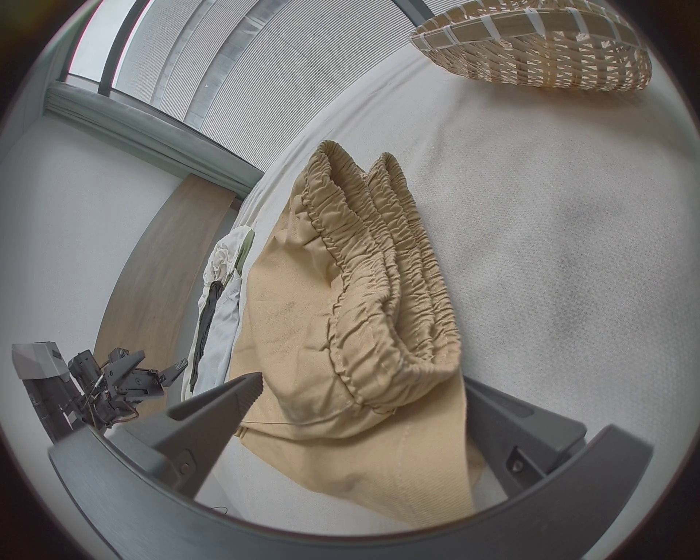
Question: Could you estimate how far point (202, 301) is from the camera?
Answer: 52.5 centimeters

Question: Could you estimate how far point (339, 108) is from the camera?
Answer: 44.5 centimeters

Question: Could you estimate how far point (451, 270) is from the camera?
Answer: 9.5 centimeters

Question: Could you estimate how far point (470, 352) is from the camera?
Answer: 7.4 centimeters

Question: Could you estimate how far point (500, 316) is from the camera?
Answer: 7.0 centimeters

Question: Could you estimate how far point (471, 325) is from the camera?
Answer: 7.8 centimeters

